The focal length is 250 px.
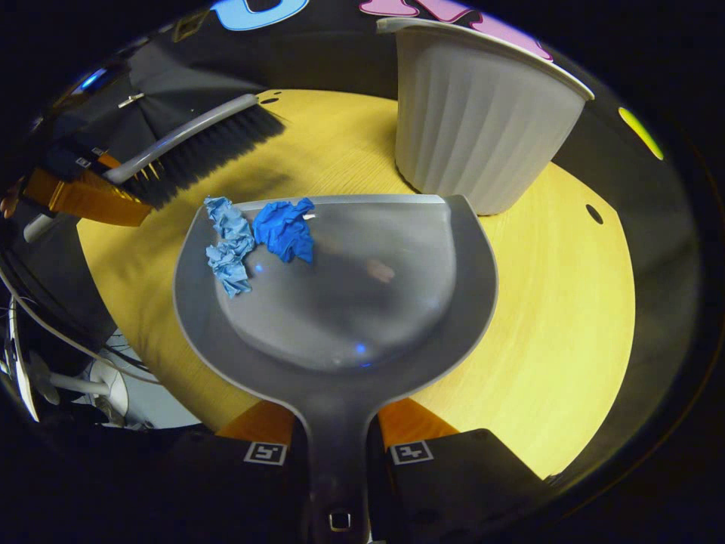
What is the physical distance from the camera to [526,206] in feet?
0.791

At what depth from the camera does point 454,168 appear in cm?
16.5

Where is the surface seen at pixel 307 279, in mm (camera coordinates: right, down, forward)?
(-39, 6, 170)

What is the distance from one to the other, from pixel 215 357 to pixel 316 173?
0.240 metres

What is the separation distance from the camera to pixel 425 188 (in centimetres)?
20.9

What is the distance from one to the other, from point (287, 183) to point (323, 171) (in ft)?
0.151

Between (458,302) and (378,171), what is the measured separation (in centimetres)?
19.0

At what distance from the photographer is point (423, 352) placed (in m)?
0.140

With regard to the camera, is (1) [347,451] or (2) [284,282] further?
(2) [284,282]

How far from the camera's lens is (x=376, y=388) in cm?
11.8

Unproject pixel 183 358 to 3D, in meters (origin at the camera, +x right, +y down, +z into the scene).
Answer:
(-0.158, 0.089, 0.159)

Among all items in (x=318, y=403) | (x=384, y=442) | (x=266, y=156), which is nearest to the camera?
(x=384, y=442)

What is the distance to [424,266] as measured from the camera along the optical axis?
0.574ft

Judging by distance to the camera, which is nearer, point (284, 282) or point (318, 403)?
point (318, 403)

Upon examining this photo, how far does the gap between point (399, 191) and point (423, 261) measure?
0.112 meters

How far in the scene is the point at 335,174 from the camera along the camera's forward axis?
25.6 centimetres

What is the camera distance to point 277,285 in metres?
0.167

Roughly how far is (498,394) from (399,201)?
0.198 metres

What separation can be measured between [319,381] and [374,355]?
4.1 cm

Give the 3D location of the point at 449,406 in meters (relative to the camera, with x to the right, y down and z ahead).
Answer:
(0.071, 0.115, 0.149)

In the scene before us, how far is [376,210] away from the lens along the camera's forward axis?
0.619ft

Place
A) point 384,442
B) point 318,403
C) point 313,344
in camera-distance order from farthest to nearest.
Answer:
point 313,344 → point 318,403 → point 384,442
